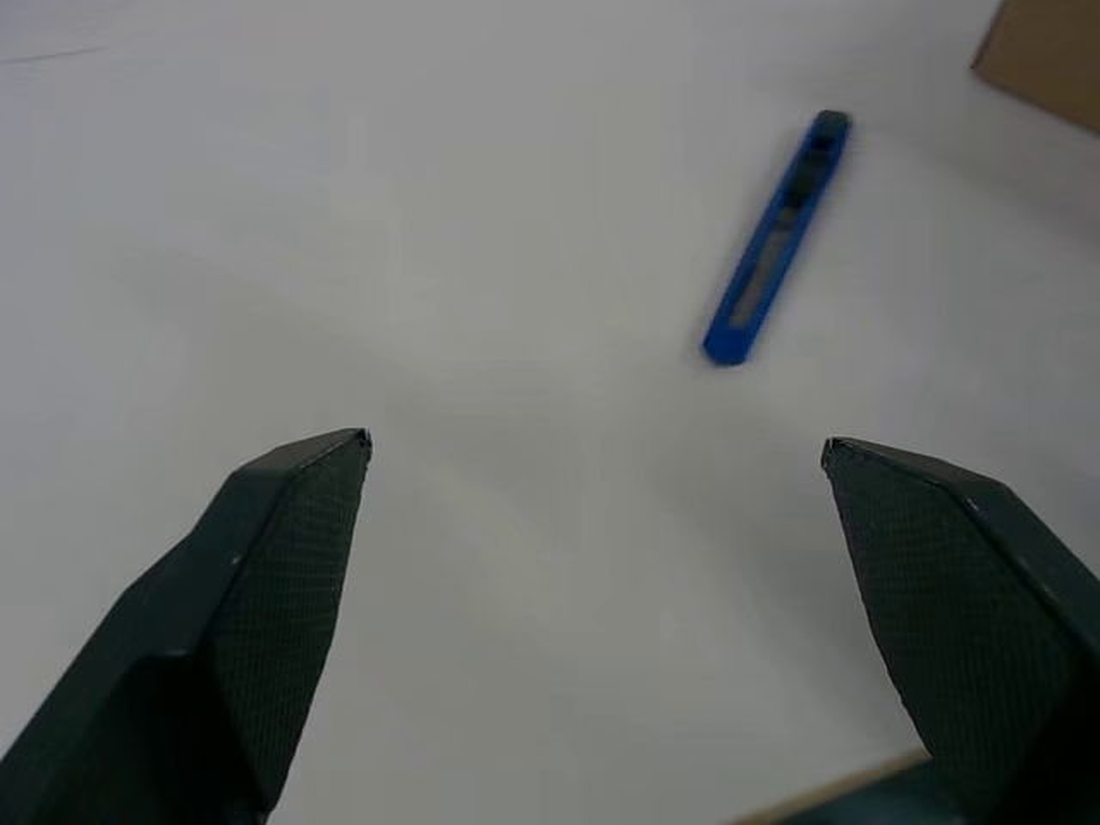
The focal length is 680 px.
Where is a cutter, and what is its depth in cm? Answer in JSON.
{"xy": [777, 243], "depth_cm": 22.4}
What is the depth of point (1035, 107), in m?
0.27
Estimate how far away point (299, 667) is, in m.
0.07
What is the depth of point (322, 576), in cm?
8.2
